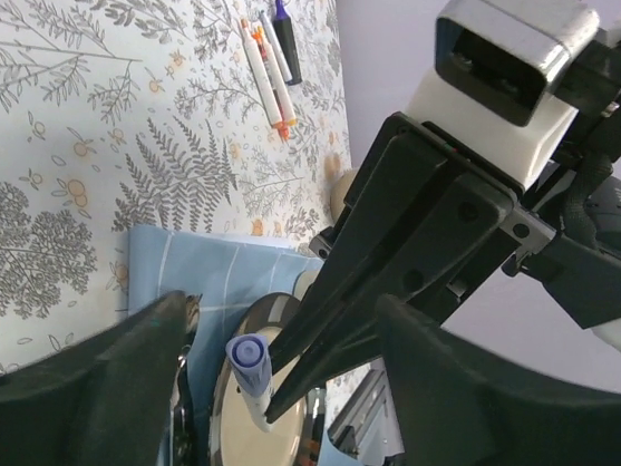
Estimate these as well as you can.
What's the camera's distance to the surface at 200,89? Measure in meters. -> 0.369 meters
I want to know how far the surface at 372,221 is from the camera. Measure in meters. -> 0.178 meters
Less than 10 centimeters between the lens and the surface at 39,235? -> no
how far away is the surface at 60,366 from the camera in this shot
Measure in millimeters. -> 80 millimeters
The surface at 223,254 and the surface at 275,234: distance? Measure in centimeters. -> 12.4 centimeters
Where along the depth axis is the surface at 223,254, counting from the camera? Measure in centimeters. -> 35.9 centimeters
